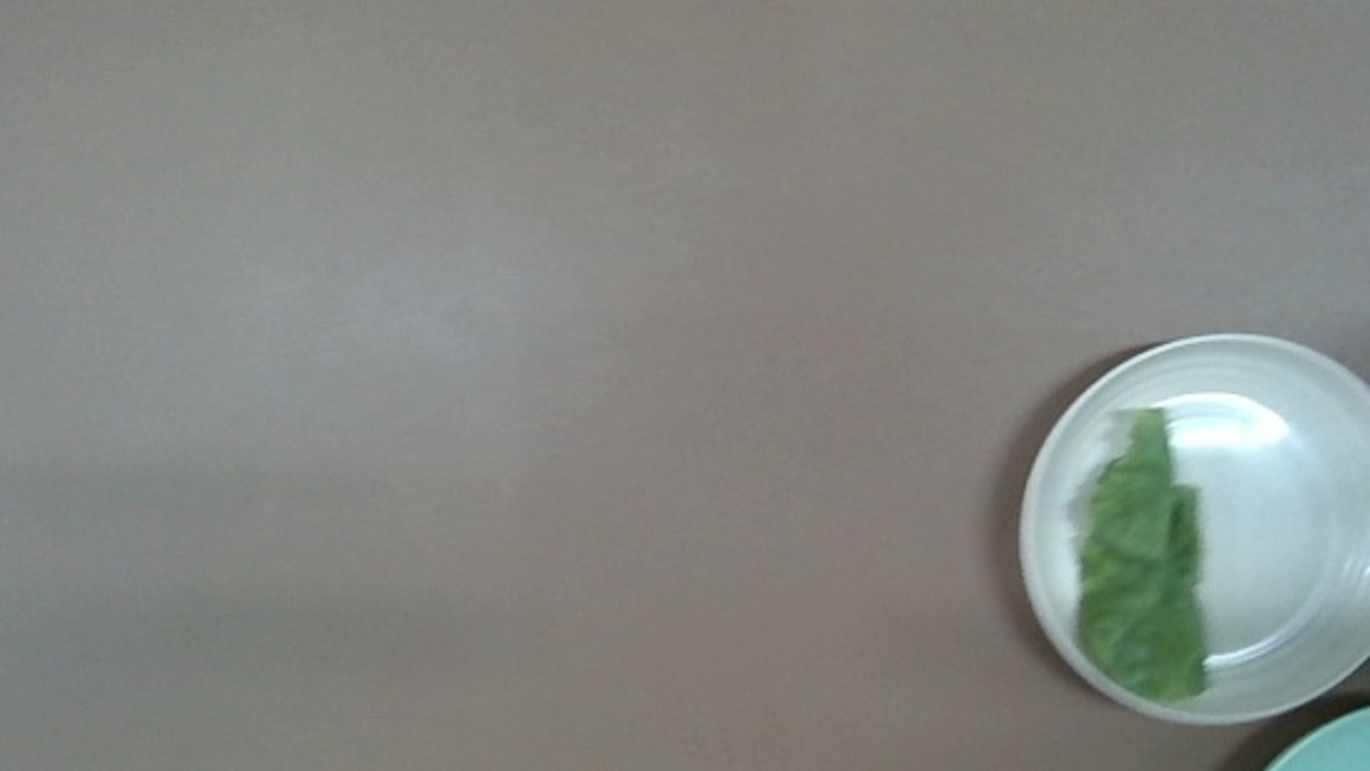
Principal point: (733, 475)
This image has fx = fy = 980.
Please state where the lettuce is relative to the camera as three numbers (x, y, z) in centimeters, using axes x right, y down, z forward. [20.9, 4.7, 49.1]
